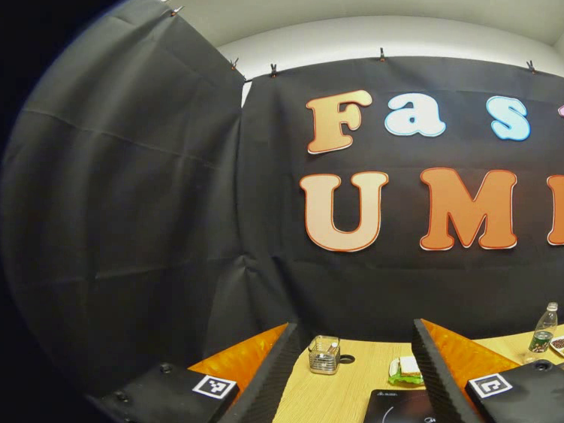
[request] Quick one: depth of the spot at pixel (x=197, y=81) in mm? Leave out the unit.
[reply] 766
[request] Quick one: depth of the spot at pixel (x=188, y=267) in mm? Leave out the unit.
[reply] 724
[request] Quick one: depth of the spot at pixel (x=325, y=95) in mm? Leave out the unit.
[reply] 929
[request] Quick one: depth of the spot at pixel (x=300, y=273) in mm? Leave out the unit.
[reply] 889
[request] Quick one: depth of the spot at pixel (x=367, y=252) in mm? Leave out the unit.
[reply] 771
[request] Quick one: depth of the spot at pixel (x=405, y=124) in mm? Leave out the unit.
[reply] 752
[request] Q: distance between the spot at pixel (x=300, y=273) and the spot at pixel (x=405, y=124) in mm? Leave out the unit.
[reply] 759
